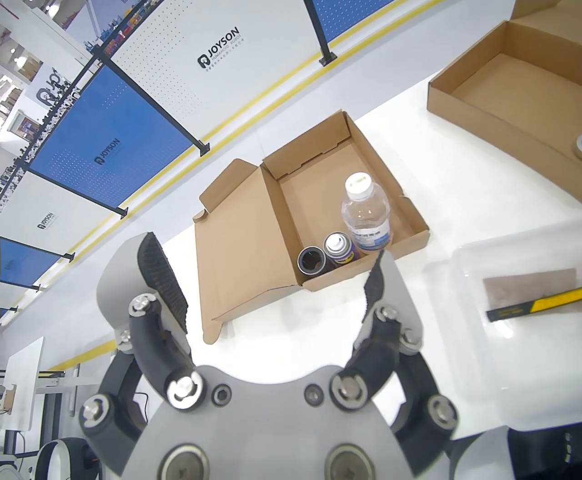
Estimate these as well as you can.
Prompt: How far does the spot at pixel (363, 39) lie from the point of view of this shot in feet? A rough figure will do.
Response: 6 feet

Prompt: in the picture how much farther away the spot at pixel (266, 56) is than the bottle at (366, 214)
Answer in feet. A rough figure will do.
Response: 5 feet

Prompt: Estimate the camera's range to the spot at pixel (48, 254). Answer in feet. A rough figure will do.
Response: 10 feet

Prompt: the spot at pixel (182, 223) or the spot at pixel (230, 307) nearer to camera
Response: The spot at pixel (230, 307)

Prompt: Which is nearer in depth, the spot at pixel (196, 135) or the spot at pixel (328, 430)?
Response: The spot at pixel (328, 430)

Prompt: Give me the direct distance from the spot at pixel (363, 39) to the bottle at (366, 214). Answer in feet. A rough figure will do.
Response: 8 feet

